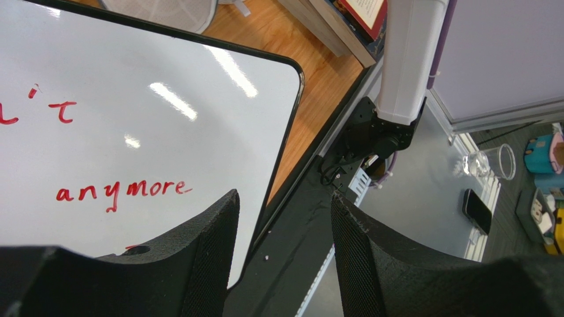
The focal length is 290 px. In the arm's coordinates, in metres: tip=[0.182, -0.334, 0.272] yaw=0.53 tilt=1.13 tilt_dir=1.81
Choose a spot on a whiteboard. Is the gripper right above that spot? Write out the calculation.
Whiteboard: at (179, 105)
Spot straight below the gripper: (179, 204)
Gap right in the picture ≈ -0.040 m
Gap up in the picture ≈ 0.073 m
Picture right, in the arm's axes = (cos(yaw), sin(yaw)) = (cos(0.53), sin(0.53)) = (0.863, 0.506)
Picture up, in the arm's axes = (-sin(yaw), cos(yaw)) = (-0.506, 0.863)
Move = gap right · picture right + gap up · picture up = -0.040 · (0.863, 0.506) + 0.073 · (-0.506, 0.863) = (-0.071, 0.043) m
Target = tip + move = (0.182, -0.334) + (-0.071, 0.043) = (0.111, -0.291) m
Distance to move = √((-0.071)² + 0.043²) = 0.083 m
Lined up (within 0.02 m)? 0.083 ≥ 0.02, so no
